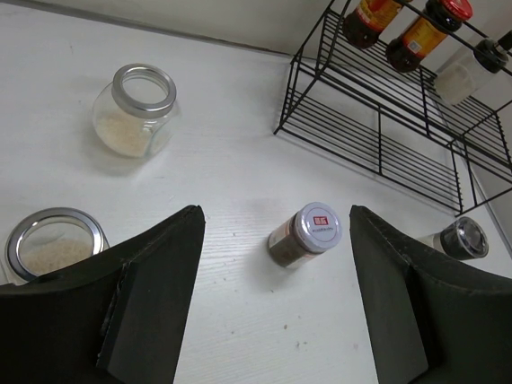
- How far is the silver-lidded jar seen at (55, 238) in front of your fingers, counting only the direction they point (metres)? Use a full sentence.
- The along-axis distance from the fingertips to the silver-lidded jar seen at (55, 238) works out to 0.100 m.
- How far the fingers are from the white printed lid (metres)? Reply in plain English.
- Distance from the fingertips to the white printed lid: 0.284 m.
- How far laterally do the gripper fingers have to travel to be aligned with the silver-lidded jar seen at (55, 238) (metres)? Use a full sentence.
- Measured left/right from the fingertips, the silver-lidded jar seen at (55, 238) sits 0.245 m to the left.
